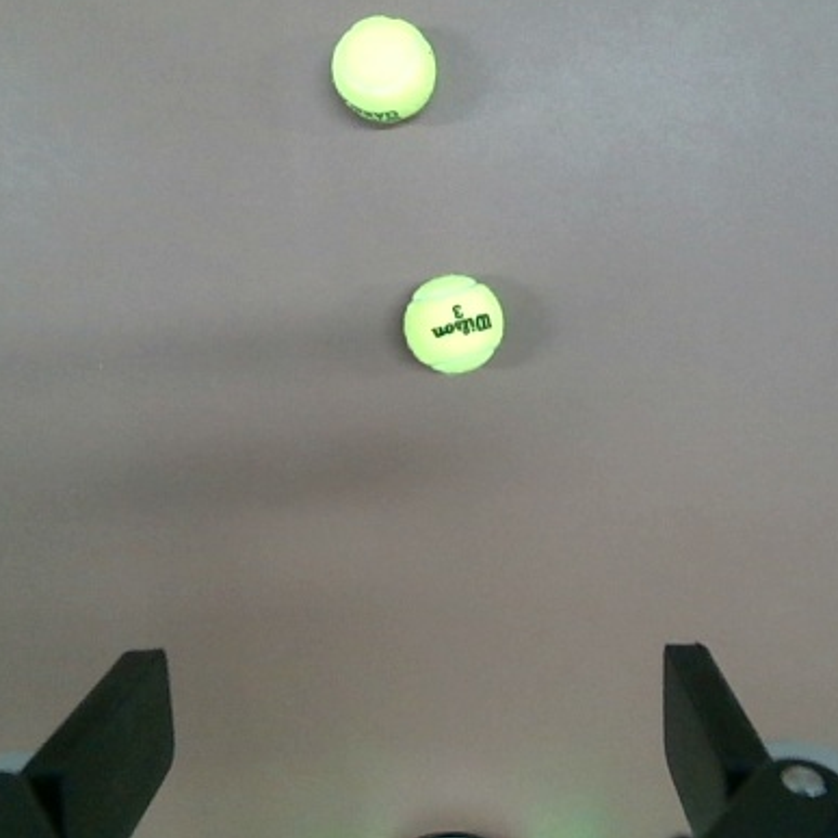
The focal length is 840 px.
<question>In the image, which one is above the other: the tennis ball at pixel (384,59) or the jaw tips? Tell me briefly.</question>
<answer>The tennis ball at pixel (384,59) appears above the jaw tips in the image.</answer>
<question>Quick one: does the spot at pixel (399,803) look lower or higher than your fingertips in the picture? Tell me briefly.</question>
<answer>The spot at pixel (399,803) is lower in the picture.</answer>
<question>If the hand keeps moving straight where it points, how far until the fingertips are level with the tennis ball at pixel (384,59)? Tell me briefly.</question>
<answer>15.7 inches forward.</answer>
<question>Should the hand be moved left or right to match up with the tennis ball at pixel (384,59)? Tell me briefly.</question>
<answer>Easy: left.</answer>
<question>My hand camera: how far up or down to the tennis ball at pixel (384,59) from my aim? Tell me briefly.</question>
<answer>Offset is 8.1 inches up.</answer>
